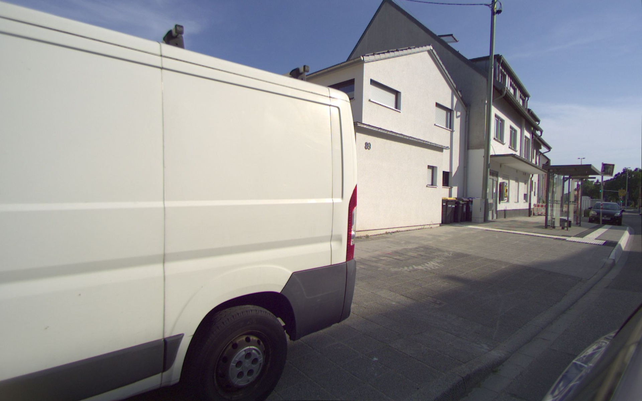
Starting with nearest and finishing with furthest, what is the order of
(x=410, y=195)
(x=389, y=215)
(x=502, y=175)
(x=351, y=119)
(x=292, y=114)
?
1. (x=292, y=114)
2. (x=351, y=119)
3. (x=389, y=215)
4. (x=410, y=195)
5. (x=502, y=175)

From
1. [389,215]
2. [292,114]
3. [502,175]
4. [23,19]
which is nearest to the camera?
[23,19]

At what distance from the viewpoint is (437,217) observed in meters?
13.1

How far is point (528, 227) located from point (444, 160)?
13.8 feet

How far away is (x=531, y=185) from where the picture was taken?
25.4 meters

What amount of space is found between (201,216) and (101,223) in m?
0.47

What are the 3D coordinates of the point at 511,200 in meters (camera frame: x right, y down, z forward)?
(11.98, 0.23, 20.39)

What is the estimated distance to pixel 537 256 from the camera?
7.75 m

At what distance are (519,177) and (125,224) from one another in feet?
82.4

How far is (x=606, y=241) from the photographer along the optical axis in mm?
10190

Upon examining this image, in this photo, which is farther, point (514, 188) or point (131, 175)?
point (514, 188)

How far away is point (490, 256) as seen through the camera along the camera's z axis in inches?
300

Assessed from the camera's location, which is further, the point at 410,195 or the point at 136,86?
the point at 410,195

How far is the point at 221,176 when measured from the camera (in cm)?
190

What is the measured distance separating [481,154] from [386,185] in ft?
27.3

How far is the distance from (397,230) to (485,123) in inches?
346

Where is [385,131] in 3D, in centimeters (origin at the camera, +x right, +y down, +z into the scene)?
(213, -193, 1024)

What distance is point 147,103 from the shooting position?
5.51ft

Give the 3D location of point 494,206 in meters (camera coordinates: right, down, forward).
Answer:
(9.06, 0.46, 16.91)

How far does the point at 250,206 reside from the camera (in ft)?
6.63

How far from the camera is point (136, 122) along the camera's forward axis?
5.38 feet

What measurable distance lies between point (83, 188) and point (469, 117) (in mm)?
17848

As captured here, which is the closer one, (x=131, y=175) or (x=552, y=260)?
(x=131, y=175)
